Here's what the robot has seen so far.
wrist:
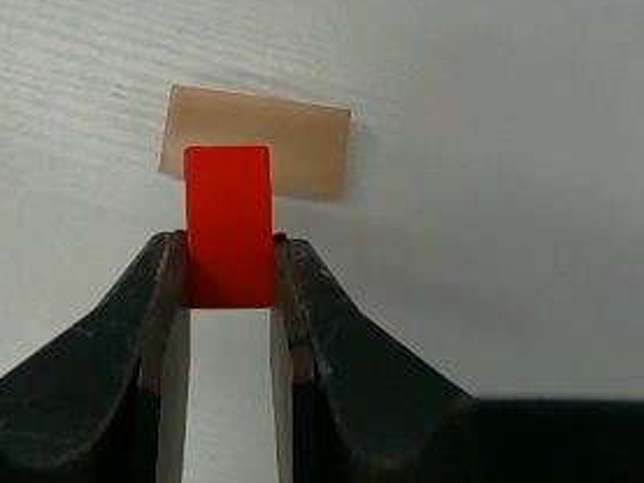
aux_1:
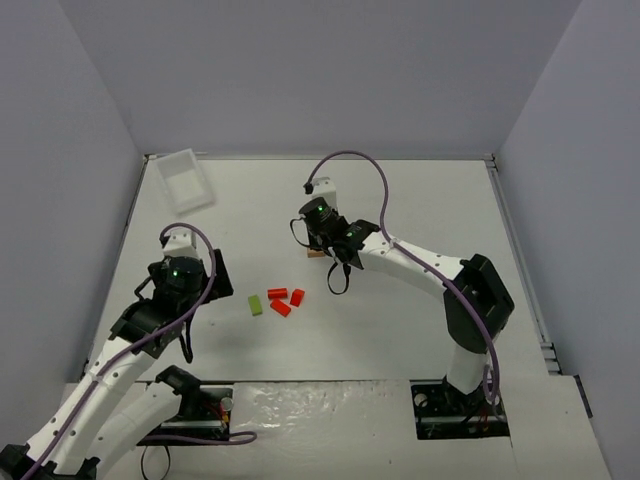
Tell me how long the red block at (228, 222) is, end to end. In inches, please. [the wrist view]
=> 0.9 in
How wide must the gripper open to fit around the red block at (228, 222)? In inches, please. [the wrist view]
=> 0.5 in
